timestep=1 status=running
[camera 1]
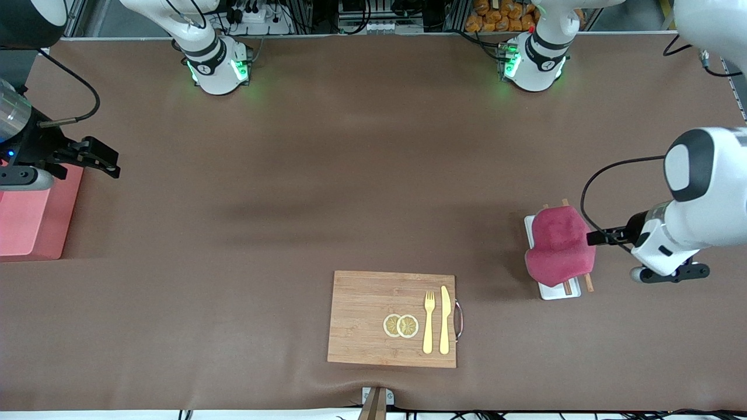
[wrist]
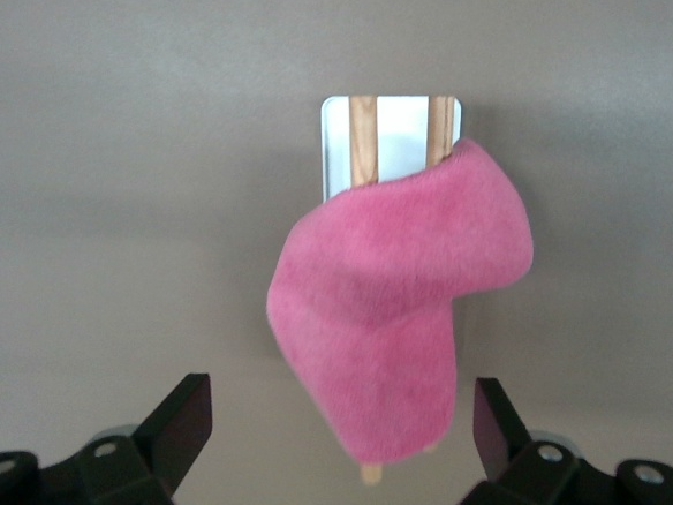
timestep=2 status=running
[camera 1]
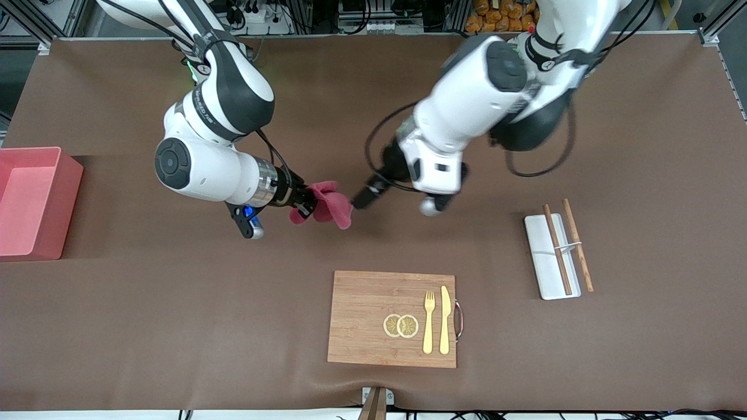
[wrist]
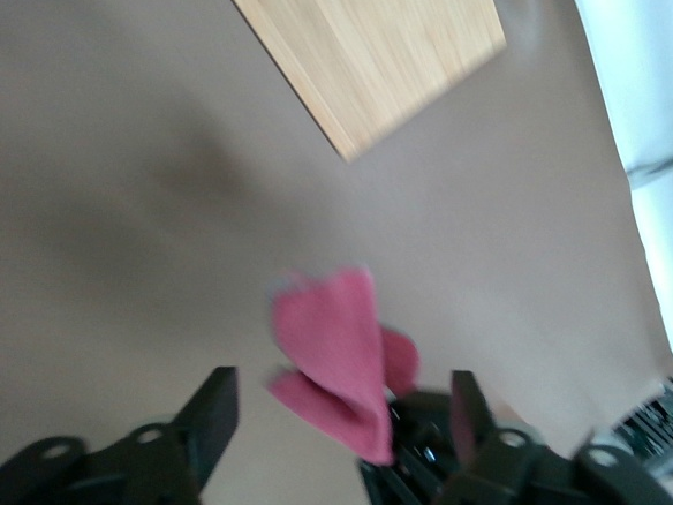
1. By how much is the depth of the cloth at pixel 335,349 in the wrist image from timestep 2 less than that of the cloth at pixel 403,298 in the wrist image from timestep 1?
44 millimetres.
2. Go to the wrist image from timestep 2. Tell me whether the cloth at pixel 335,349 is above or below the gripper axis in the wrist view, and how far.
Up: 5 millimetres.
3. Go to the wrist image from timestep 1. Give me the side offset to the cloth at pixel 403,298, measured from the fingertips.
Right: 28 millimetres.
